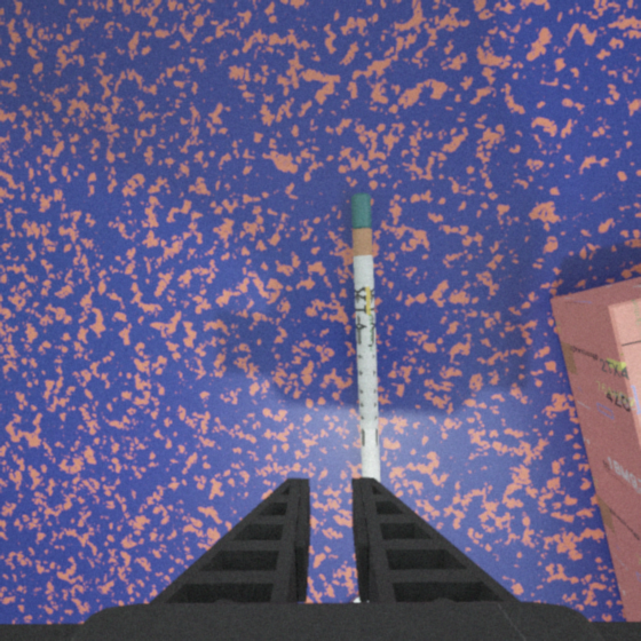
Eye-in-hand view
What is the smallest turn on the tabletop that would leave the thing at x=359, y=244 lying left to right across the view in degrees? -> about 87 deg
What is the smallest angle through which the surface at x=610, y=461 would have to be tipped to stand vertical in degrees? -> about 0 deg
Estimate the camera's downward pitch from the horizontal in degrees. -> about 80 deg
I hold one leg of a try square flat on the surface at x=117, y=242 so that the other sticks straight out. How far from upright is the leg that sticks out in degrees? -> about 0 deg
